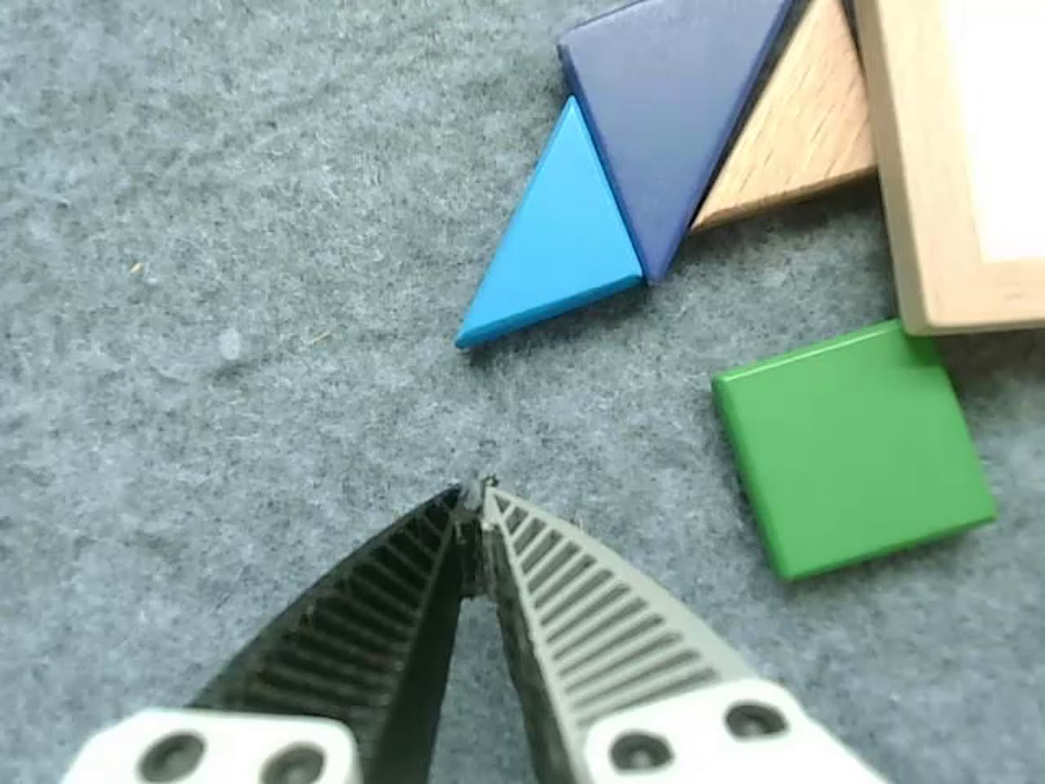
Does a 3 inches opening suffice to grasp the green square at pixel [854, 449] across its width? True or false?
true

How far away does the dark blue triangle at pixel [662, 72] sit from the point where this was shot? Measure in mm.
125 millimetres

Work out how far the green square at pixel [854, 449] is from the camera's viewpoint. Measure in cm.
11.8 centimetres

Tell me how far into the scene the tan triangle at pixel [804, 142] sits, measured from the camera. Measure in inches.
4.8 inches

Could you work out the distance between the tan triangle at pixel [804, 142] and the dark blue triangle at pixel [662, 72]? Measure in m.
0.026 metres

